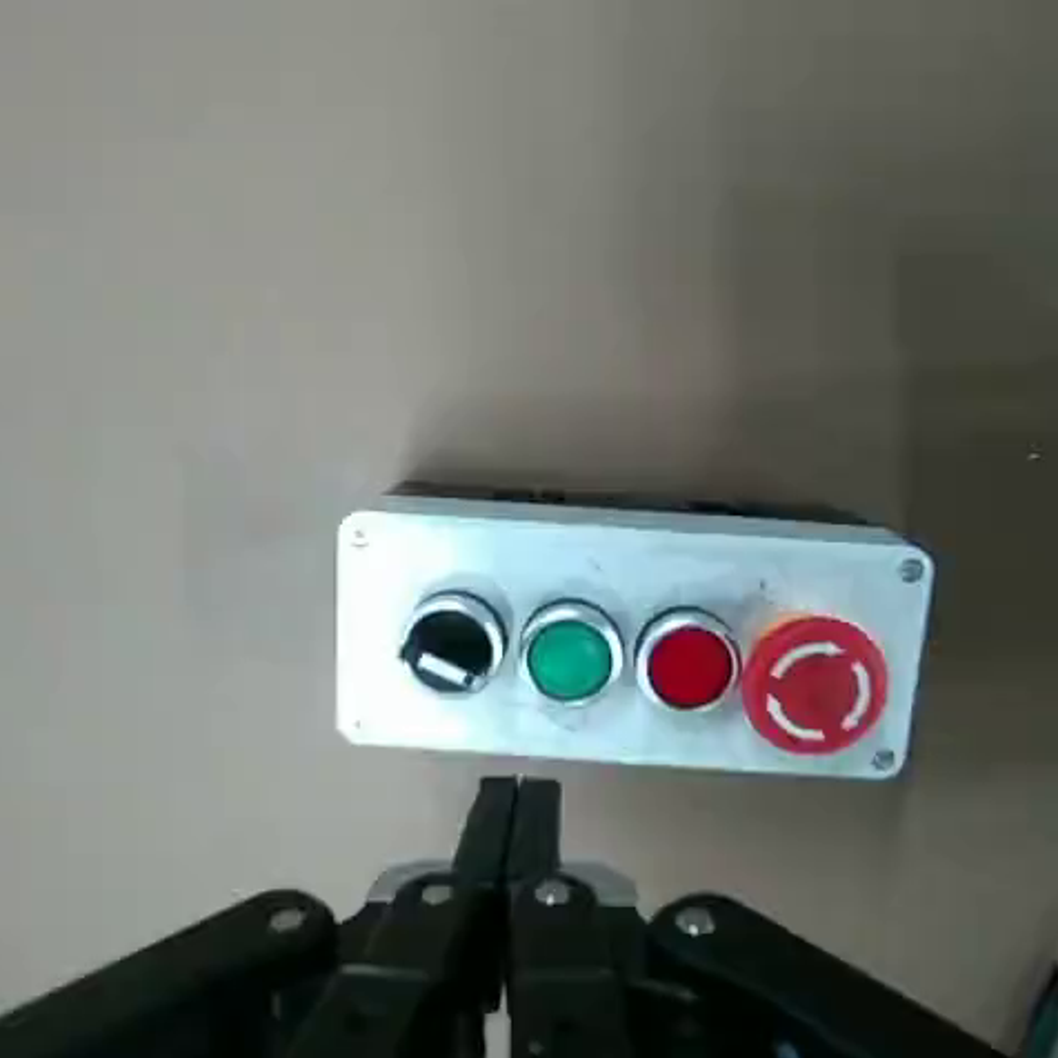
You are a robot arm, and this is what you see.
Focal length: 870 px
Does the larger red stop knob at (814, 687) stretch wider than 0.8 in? Yes
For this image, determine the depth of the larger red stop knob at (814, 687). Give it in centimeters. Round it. About 23 cm
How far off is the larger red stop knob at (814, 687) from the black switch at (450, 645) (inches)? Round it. About 4 in
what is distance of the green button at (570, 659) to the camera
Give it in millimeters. About 239 mm
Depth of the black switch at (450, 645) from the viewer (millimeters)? About 238 mm
